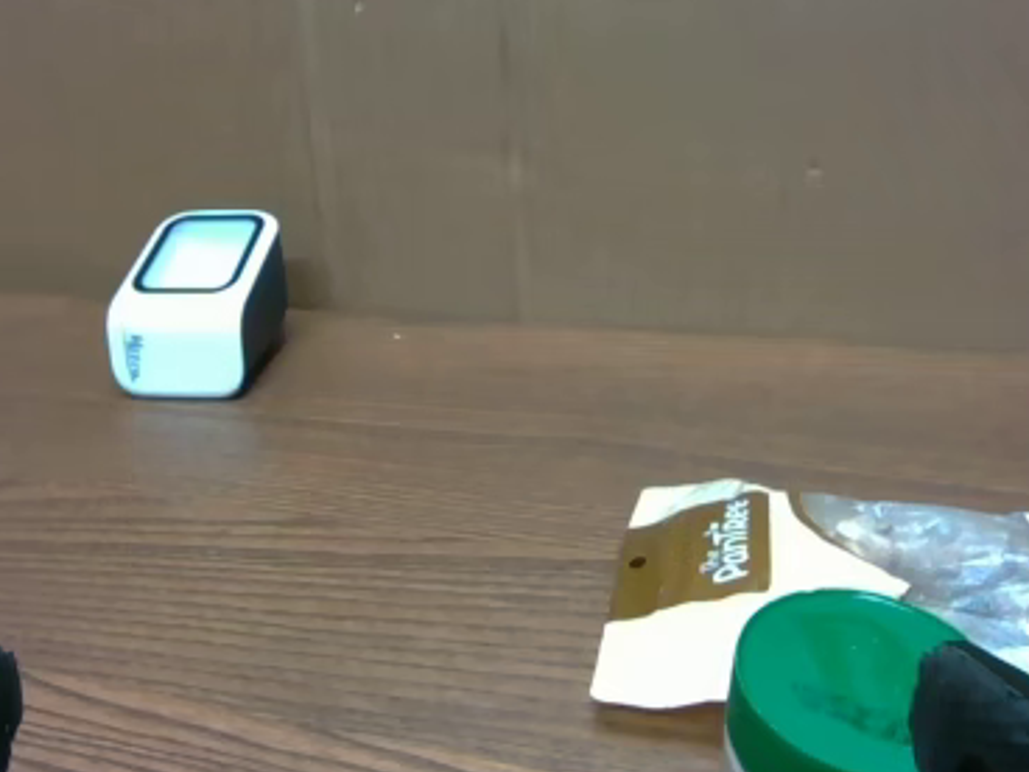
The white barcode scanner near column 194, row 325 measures 11.3 centimeters across.
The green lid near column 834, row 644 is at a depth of 23.6 centimeters.
